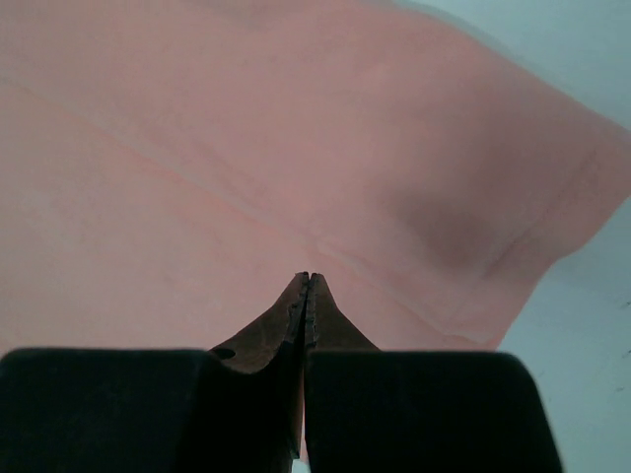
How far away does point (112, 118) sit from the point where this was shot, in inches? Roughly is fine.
Depth: 8 inches.
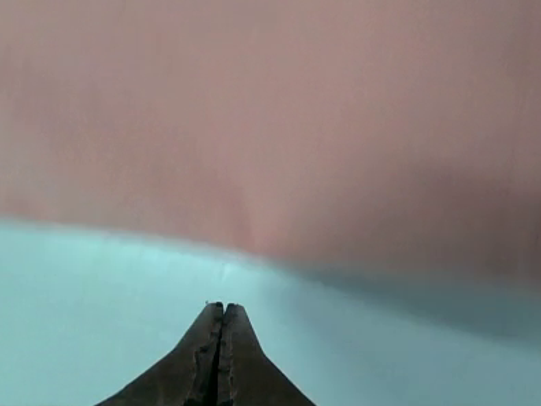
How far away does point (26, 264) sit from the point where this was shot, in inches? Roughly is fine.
Depth: 8 inches.
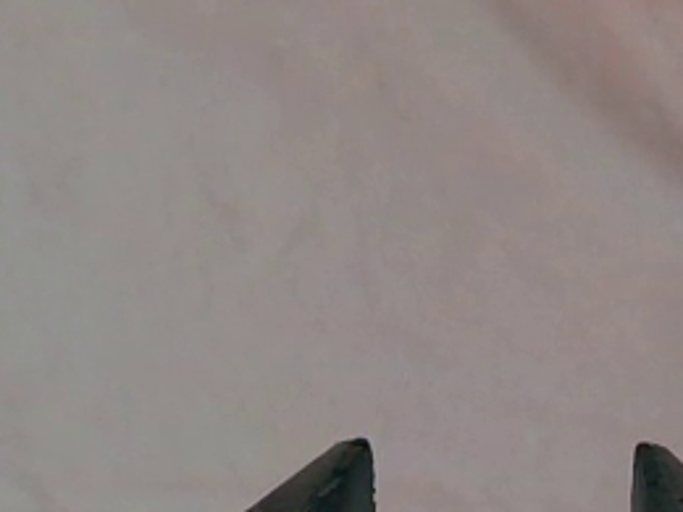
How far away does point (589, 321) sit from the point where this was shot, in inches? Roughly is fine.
Depth: 10 inches.
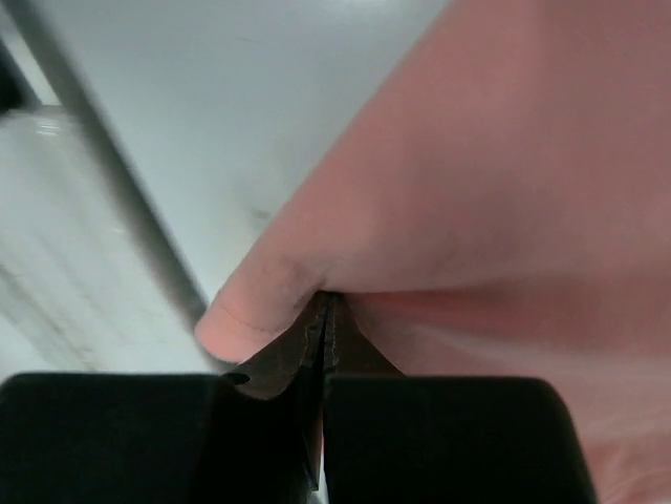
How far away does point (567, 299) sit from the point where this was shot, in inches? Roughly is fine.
Depth: 5 inches.
